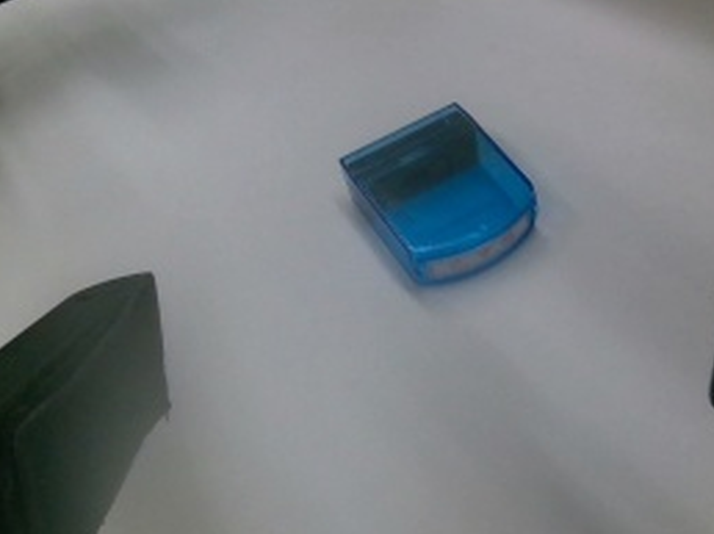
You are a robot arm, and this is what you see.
[request] Ignore everything else; how wide is the blue box?
[reply] 5.2 cm
